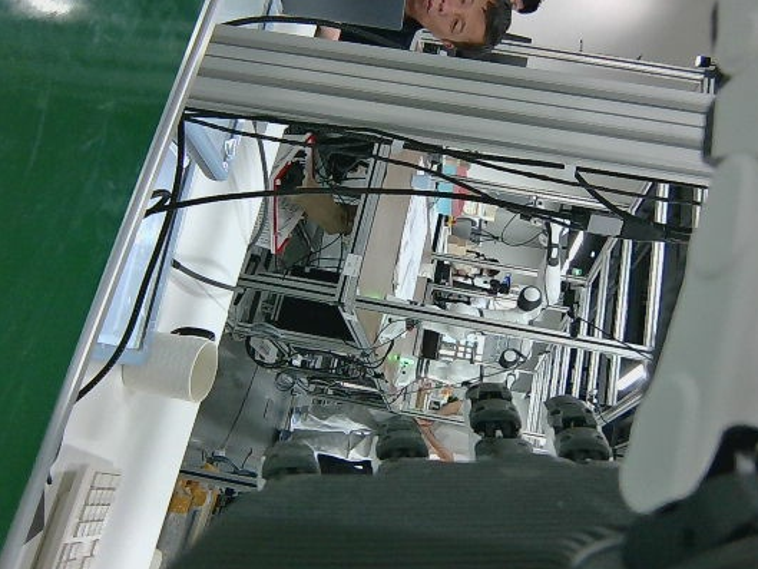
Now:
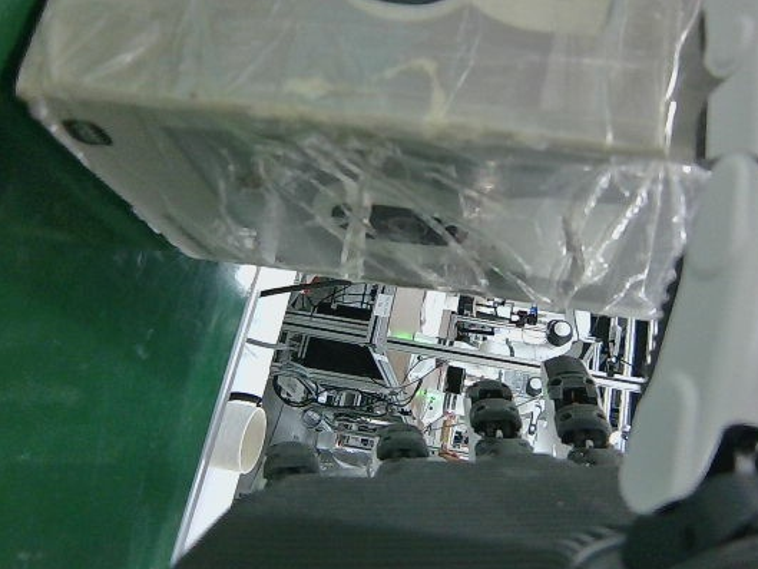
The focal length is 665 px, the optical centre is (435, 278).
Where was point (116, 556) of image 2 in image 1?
[0, 360]
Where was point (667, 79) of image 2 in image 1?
out of view
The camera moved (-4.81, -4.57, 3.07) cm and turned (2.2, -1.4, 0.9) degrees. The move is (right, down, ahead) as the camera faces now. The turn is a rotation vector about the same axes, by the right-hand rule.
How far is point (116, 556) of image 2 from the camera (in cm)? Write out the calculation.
Same point in image 1: (0, 360)
Lens distortion: small
Corrected for the turn = (0, 360) rotated by (-2.2, 1.4, -0.9) degrees = (22, 391)
Shift in y = 391 - 556 = -165 px
Pixels from centre = 391 - 278 = 113 px
Depth = (focal length · move down - pixels from centre · move ahead) / shift = (665 · (-4.57) - 113 · 3.07) / (-165) = (-3039.05 - 346.91) / (-165) = -3385.96 / (-165) = 20.5 cm
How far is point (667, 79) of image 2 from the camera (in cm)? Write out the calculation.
Same point in image 1: out of view, so can't triangulate
Depth ≈ 9.5 cm
